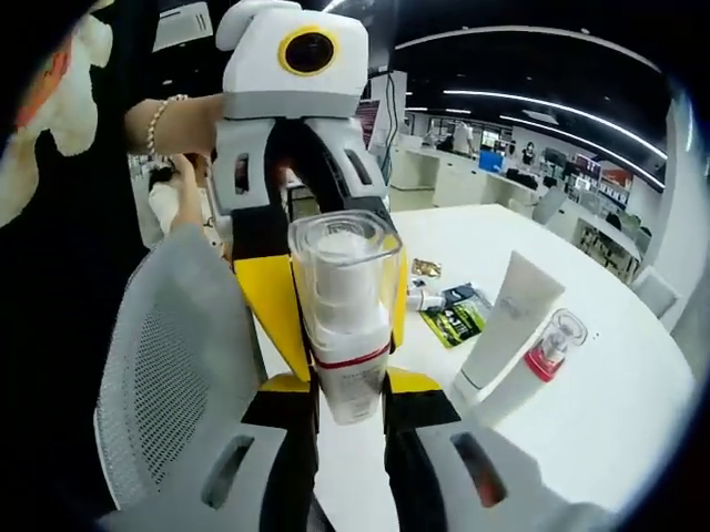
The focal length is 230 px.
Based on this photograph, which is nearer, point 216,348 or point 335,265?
point 335,265

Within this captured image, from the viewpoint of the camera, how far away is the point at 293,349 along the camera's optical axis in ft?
0.269

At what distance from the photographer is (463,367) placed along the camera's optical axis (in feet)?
0.794

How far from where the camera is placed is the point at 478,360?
0.709 ft

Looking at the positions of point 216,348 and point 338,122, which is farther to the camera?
point 216,348

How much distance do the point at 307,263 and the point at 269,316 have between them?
0.030m

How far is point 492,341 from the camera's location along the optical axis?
19.8cm

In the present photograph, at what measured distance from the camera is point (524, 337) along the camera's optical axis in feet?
0.540

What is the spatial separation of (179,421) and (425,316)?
14.63 inches

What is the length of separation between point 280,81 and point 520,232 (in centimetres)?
94.4

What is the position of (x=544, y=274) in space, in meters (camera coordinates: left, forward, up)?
(-0.157, 0.144, -0.006)

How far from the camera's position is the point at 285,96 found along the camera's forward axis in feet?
0.301

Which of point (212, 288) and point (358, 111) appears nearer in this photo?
point (212, 288)

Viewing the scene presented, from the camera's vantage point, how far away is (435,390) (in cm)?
8.0

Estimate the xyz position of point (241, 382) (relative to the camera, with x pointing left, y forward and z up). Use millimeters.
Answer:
(145, 257, -153)

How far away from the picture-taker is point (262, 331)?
0.329m

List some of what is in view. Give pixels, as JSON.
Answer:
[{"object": "white table", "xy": [621, 388]}]

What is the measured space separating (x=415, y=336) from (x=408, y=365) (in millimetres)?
55
